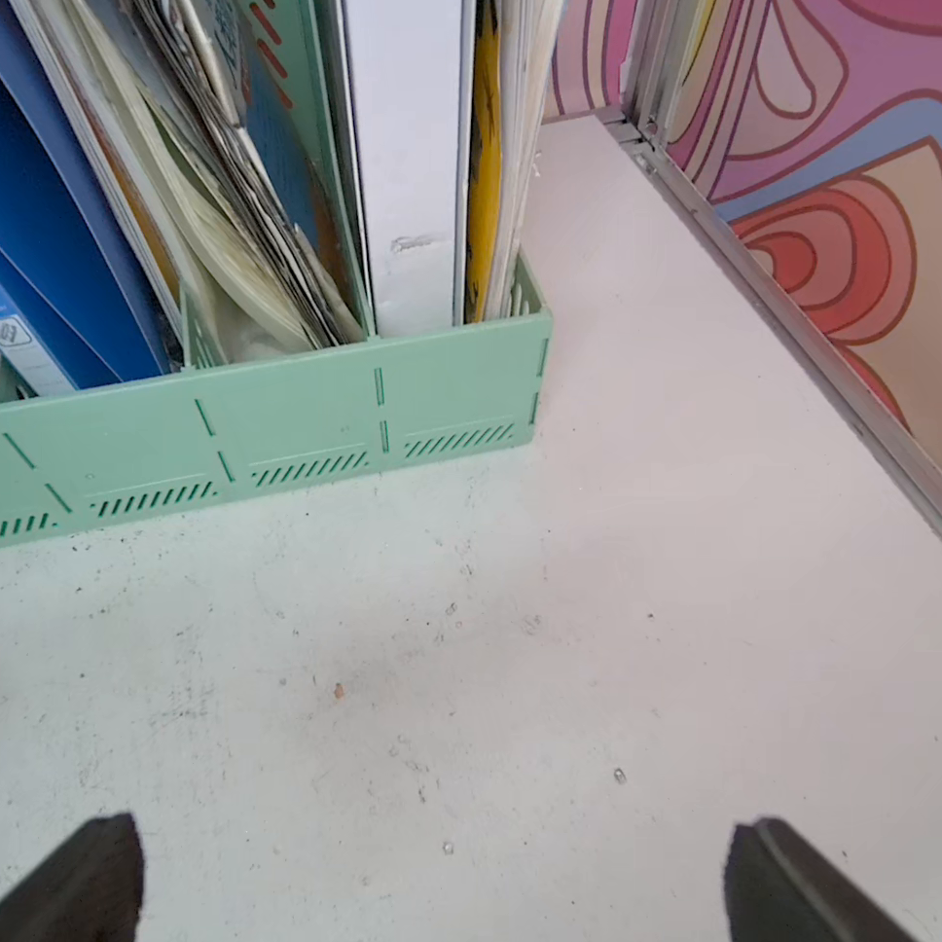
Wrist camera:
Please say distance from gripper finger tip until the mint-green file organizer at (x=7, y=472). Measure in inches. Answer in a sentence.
That's about 11.4 in.

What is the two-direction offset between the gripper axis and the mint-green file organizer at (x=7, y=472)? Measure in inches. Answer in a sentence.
The gripper should go 8.0 in to the left and 1.6 in down.

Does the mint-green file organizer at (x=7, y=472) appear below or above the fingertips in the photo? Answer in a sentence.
The mint-green file organizer at (x=7, y=472) appears above the fingertips in the photo.

